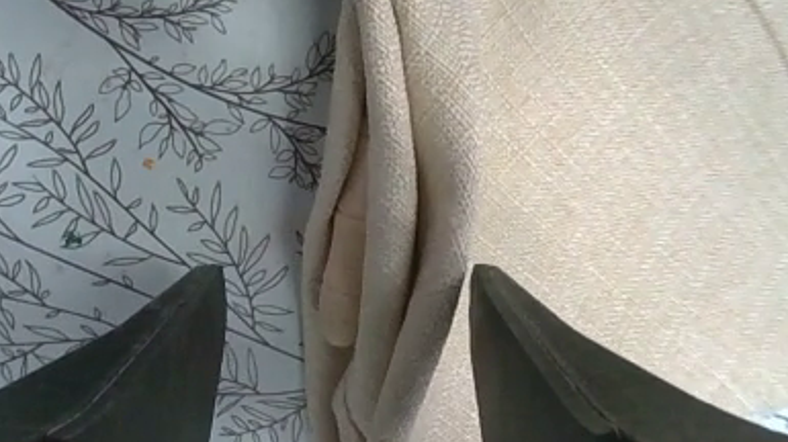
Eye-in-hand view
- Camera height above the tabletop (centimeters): 16.2
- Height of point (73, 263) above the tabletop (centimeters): 0.0
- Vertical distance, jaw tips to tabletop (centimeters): 2.9
